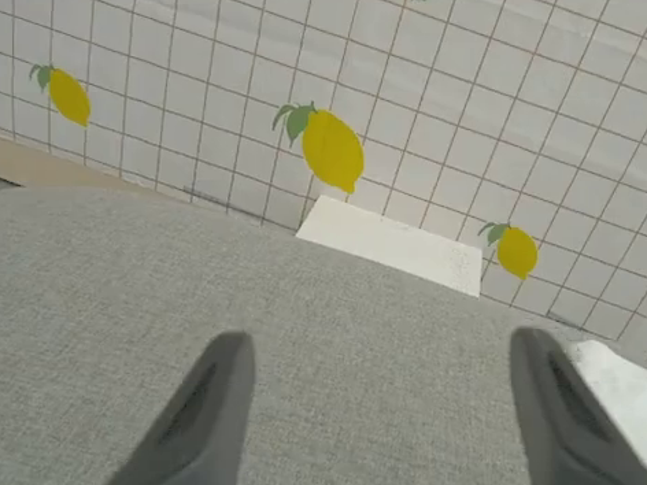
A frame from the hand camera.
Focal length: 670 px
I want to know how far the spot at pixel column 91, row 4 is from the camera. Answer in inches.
32.9 inches
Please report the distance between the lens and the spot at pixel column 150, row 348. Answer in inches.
10.3 inches
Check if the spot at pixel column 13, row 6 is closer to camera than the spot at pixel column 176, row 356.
no
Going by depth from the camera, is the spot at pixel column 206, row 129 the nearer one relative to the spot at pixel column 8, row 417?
no
